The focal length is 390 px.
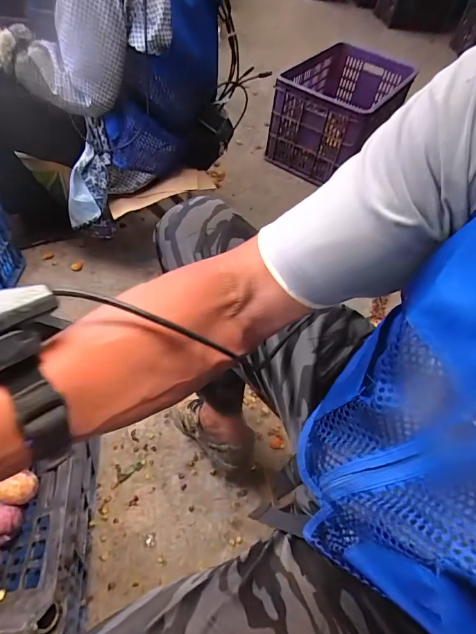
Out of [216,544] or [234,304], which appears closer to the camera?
[234,304]

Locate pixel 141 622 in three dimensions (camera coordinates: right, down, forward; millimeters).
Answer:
(-72, 230, 295)

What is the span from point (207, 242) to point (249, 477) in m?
0.547

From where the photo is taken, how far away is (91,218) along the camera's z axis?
0.995 metres

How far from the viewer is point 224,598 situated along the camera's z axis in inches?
12.63

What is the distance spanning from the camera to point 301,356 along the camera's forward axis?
1.552 ft

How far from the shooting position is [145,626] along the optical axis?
291 millimetres

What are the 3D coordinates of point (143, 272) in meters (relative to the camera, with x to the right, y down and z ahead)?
(-0.274, -0.129, 1.142)

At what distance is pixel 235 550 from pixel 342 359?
0.450 metres

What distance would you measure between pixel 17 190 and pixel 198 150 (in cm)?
49.0

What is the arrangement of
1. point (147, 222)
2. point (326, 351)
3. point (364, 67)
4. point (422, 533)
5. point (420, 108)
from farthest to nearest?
point (364, 67), point (147, 222), point (326, 351), point (422, 533), point (420, 108)

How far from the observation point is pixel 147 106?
89.1cm

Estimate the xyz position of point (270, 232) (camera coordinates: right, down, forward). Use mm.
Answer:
(25, -65, 301)

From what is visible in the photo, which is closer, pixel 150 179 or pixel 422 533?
pixel 422 533

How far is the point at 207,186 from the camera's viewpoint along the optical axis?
3.414 feet

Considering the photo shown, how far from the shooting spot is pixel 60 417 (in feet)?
0.713

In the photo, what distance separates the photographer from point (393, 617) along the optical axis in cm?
33.8

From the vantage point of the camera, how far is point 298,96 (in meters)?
1.444

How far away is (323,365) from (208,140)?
2.575 ft

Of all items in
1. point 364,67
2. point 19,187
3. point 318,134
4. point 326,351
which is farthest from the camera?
point 364,67

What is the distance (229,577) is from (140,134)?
35.22 inches

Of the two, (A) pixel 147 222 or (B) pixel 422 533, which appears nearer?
(B) pixel 422 533

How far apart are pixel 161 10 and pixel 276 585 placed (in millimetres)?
951
